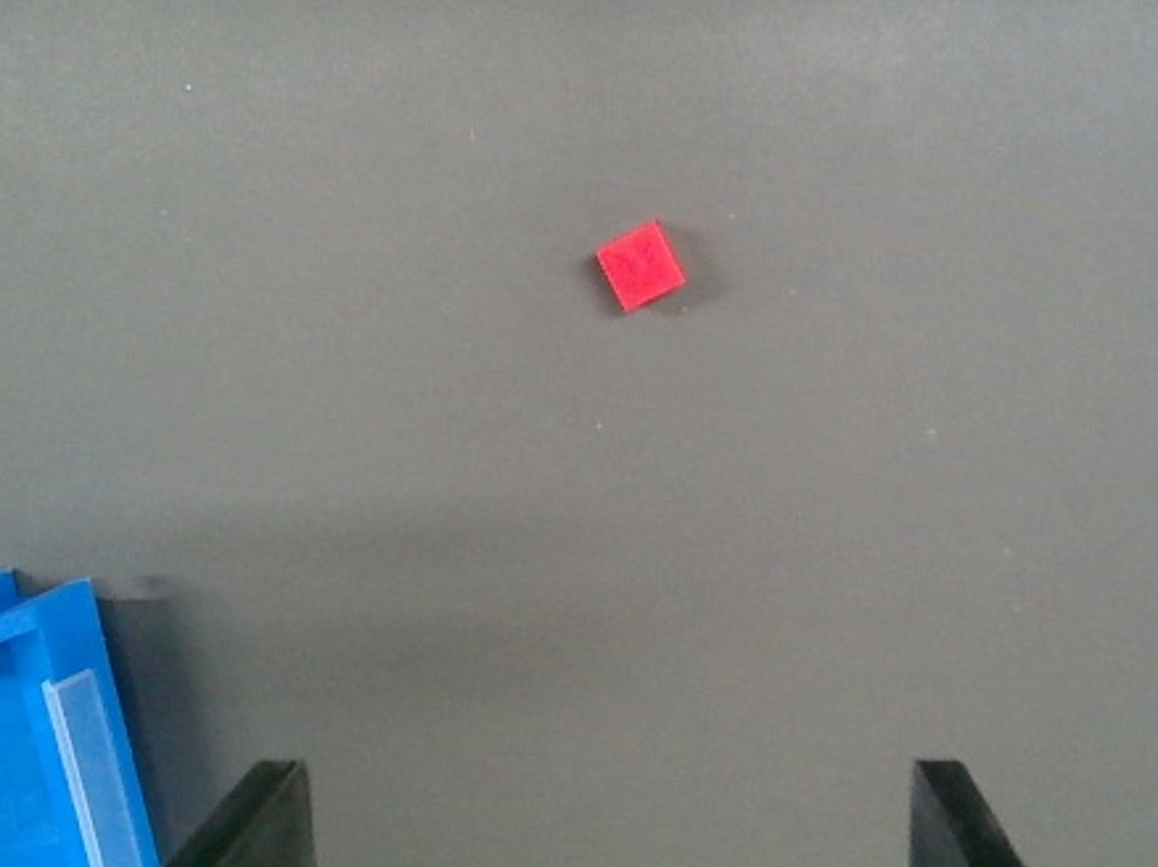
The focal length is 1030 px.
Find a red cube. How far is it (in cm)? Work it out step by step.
Location: (643, 270)
Opposite edges: (623, 233), (657, 302)
Span in the image = √((657 − 623)² + (302 − 233)²) = 77 px
Physical span ≈ 4.1 cm
Distance from the camera = focal length × physical span ÷ span in the image = 1030 × 4.1 ÷ 77 = 54.8 cm
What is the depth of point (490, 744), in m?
0.637
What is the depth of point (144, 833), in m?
0.640
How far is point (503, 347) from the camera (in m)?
0.583
